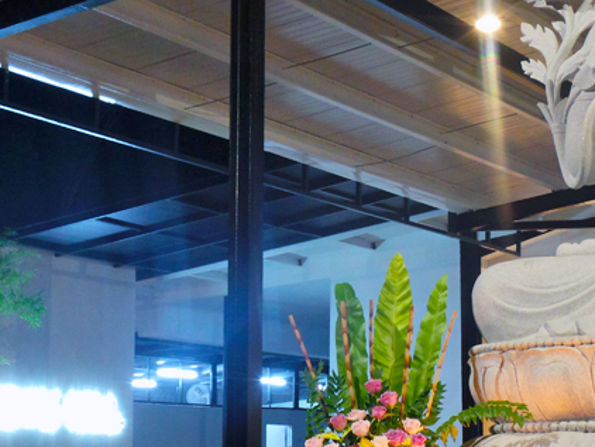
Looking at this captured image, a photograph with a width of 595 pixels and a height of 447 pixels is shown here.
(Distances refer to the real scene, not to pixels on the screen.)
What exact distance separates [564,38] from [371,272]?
23.7 ft

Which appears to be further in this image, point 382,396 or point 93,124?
point 93,124

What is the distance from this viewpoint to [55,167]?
7.33 meters

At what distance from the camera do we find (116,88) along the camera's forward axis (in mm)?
7738

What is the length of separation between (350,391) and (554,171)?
6612 mm

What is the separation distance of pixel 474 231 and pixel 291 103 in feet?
10.4

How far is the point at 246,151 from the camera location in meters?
5.66

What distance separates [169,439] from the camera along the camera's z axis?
26.1 feet

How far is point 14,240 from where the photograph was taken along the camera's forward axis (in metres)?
6.83

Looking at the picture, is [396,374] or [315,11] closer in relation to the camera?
[396,374]

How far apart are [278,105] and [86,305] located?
1.93 meters

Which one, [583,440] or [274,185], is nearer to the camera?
[583,440]

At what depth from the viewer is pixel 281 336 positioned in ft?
37.7

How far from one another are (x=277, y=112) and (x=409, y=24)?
5.26 ft

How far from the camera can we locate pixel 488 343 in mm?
4144

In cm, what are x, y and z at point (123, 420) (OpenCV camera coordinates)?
(-100, 114, 773)

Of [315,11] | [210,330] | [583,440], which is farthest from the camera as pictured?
[210,330]

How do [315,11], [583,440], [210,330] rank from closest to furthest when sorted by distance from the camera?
[583,440] < [315,11] < [210,330]

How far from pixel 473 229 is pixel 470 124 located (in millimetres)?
2099

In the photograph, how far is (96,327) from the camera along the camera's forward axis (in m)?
7.51

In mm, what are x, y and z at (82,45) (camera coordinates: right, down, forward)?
(-1167, -970, 7301)

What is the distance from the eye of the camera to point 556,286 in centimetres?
400

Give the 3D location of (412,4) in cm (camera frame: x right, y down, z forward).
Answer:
(60, -113, 678)
